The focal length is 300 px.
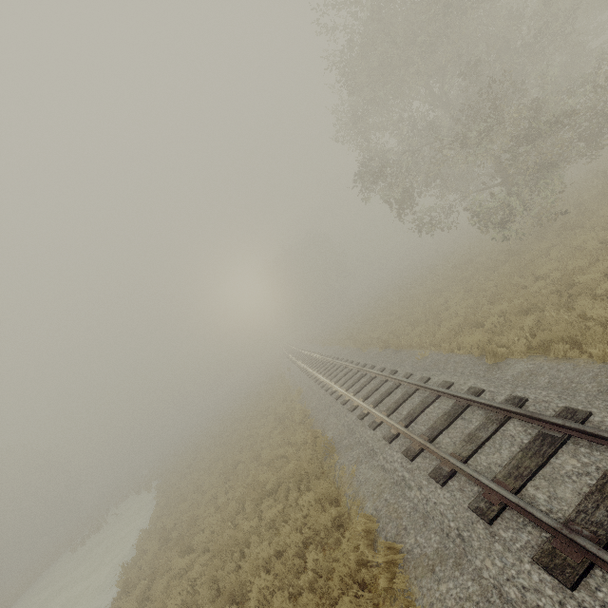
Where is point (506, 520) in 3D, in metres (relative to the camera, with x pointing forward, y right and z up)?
(4.44, 2.96, -3.16)

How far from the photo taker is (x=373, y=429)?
9344mm

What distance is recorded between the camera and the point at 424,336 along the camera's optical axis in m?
14.3

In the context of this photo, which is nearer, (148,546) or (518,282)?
(518,282)

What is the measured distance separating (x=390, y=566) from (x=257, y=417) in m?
20.1

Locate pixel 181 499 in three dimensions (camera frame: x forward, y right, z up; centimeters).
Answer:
(1814, -728, -1165)

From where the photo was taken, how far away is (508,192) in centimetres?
1612

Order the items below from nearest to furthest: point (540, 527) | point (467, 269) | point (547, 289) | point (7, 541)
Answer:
point (540, 527)
point (547, 289)
point (467, 269)
point (7, 541)

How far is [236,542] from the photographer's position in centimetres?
963

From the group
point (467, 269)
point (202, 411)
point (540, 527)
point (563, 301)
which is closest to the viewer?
point (540, 527)

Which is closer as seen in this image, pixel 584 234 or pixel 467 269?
pixel 584 234

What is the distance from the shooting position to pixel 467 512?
16.3ft

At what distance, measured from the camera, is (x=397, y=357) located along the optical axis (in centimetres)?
1417

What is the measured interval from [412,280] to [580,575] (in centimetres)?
2810

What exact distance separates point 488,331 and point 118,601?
58.3 ft

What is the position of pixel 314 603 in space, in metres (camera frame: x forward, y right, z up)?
(5.98, 0.22, -5.90)

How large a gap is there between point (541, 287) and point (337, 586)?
1114cm

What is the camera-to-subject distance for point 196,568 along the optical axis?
31.9 feet

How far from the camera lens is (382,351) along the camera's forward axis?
1694cm

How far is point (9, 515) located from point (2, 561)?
5.50 metres

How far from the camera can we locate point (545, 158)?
45.0ft

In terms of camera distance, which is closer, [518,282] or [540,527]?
[540,527]
